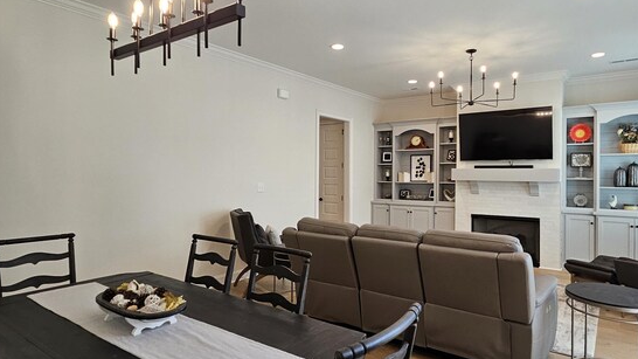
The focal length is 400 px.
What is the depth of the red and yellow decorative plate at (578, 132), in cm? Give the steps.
Endpoints: (568, 133), (592, 133)
Physical size ≈ 36.5 cm
Size in pixels = 592 - 568 = 24 px
Distance = focal length * physical size / size in pixels = 400 * 36.5 / 24 = 608.3 cm
